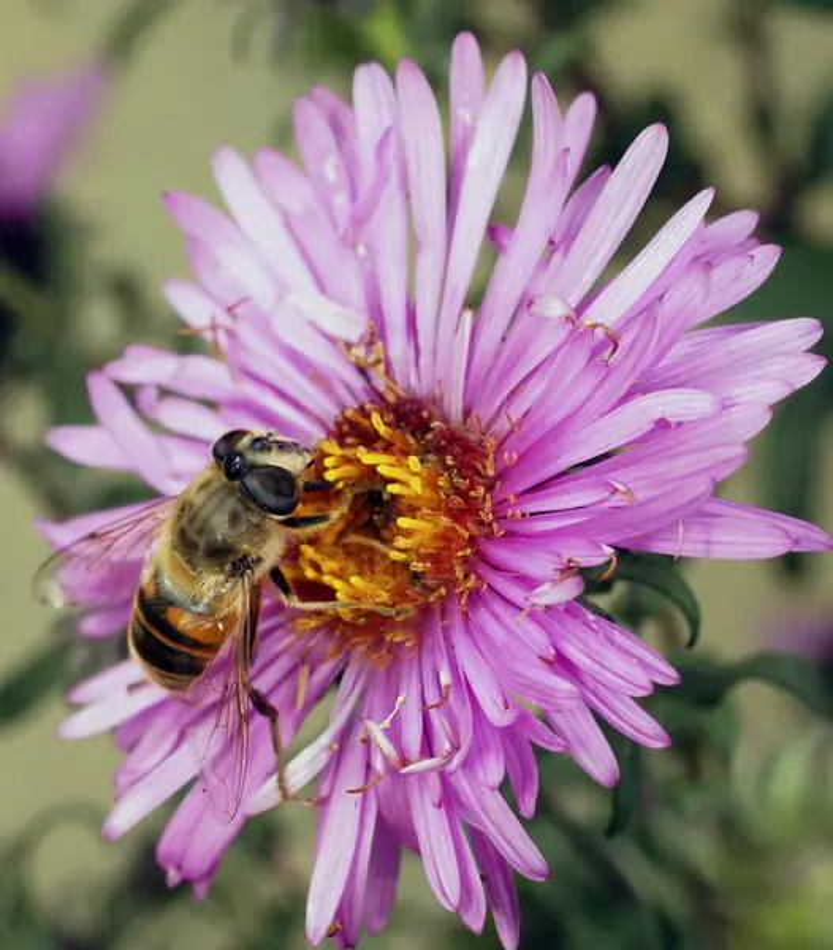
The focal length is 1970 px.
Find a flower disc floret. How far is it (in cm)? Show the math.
Pixel: (396, 521)
Opposite edges: (355, 648), (431, 407)
Apparent size = √((431 − 355)² + (648 − 407)²) = 253 px
Real size ≈ 1.1 cm
Distance = focal length × real size / apparent size = 1970 × 1.1 / 253 = 8.6 cm
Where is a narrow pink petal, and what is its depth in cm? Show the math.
Pixel: (480, 192)
Opposite edges: (436, 382), (515, 53)
Apparent size = √((515 − 436)² + (382 − 53)²) = 338 px
Real size ≈ 1.4 cm
Distance = focal length × real size / apparent size = 1970 × 1.4 / 338 = 8.2 cm
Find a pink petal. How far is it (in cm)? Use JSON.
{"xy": [610, 216], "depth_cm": 7.8}
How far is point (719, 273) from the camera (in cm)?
7.6
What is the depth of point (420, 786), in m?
0.078
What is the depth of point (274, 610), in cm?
8.9
